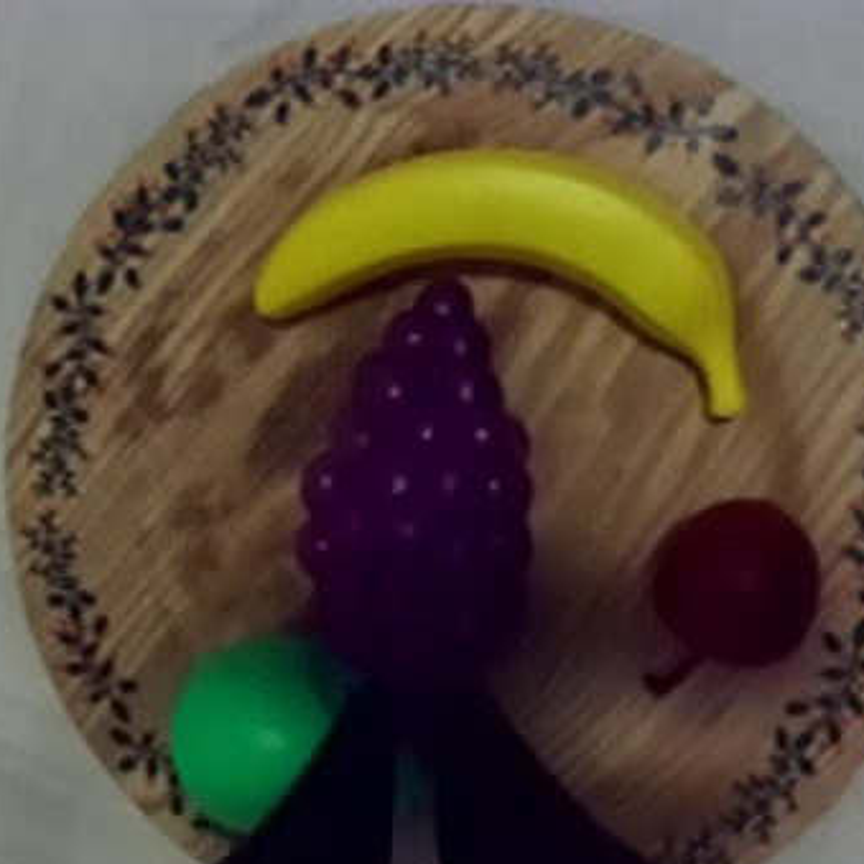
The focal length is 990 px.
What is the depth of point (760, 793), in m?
0.298
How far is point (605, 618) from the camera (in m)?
0.315
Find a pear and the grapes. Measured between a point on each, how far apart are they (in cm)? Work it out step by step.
Pear: at (258, 730), depth ≈ 27.7 cm
Grapes: at (419, 498), depth ≈ 27.3 cm
Difference in the image plane ≈ 8.1 cm
Depth difference = 27.7 − 27.3 = 0.4 cm
Straight-line distance = √(difference in the image plane² + depth difference²) = √(8.1² + 0.4²) = 8.1 cm
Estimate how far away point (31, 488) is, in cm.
34.9
